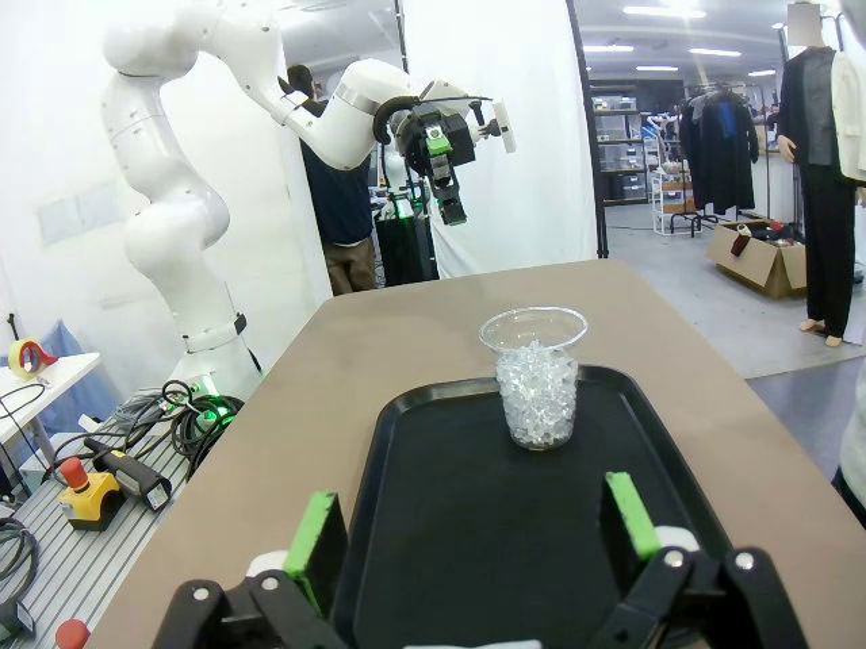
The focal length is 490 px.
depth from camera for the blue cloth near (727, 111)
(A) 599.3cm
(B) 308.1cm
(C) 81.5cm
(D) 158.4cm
B
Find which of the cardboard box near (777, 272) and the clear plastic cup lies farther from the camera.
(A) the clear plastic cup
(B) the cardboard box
B
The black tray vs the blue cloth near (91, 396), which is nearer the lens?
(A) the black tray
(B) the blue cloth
A
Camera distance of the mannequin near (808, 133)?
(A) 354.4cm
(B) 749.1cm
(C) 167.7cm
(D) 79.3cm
C
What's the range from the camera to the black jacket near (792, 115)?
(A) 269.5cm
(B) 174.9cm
B
